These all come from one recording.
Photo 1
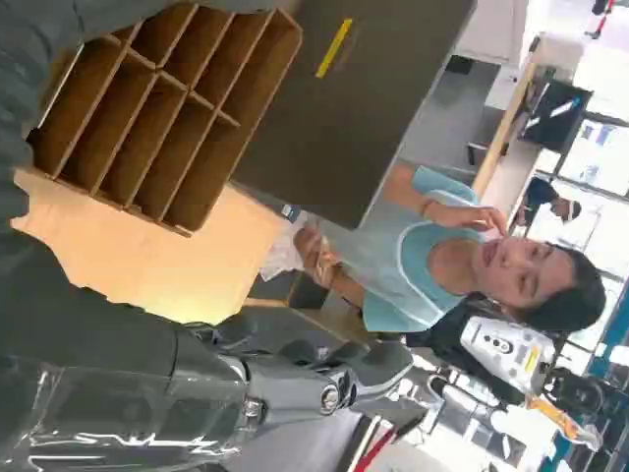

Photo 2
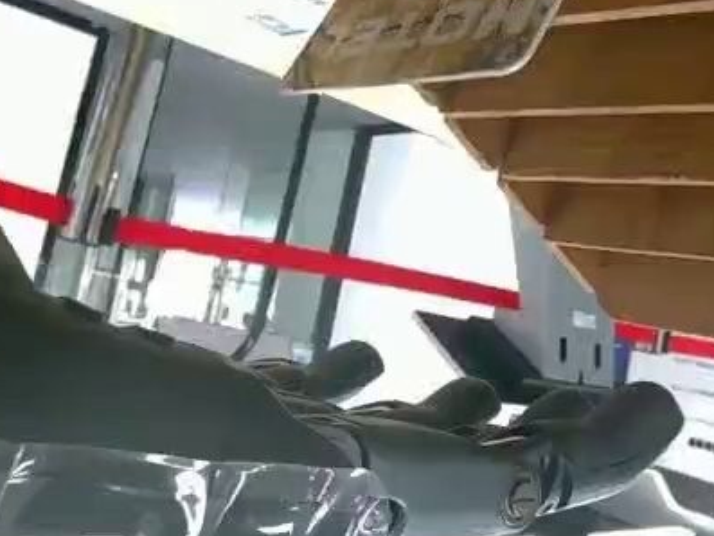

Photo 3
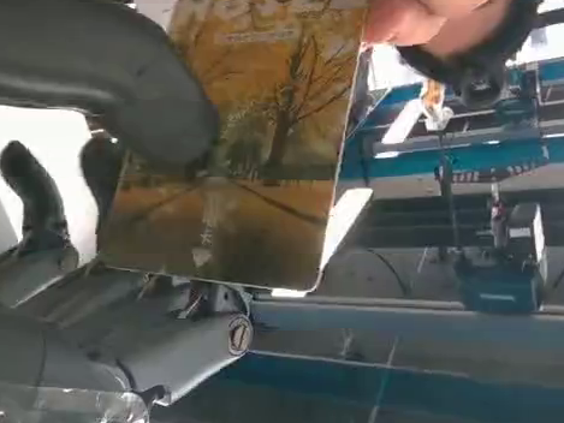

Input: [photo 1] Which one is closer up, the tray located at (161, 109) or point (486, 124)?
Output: It's the tray located at (161, 109).
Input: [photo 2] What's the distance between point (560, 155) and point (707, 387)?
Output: I'd say 6.820 meters.
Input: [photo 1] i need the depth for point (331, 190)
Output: About 0.392 meters from the camera.
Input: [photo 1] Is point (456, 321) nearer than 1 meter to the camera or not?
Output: no
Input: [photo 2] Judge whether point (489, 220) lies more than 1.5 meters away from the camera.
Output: yes
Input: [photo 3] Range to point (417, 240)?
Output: 3.119 meters from the camera.
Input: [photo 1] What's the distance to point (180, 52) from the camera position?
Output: Around 0.312 meters.
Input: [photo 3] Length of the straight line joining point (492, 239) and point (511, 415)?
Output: 0.633 meters
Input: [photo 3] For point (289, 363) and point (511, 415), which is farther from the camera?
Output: Point (289, 363) is further away.
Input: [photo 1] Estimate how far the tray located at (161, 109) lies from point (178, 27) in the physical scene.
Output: Approximately 0.058 meters.
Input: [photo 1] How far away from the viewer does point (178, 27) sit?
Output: 0.293 meters.
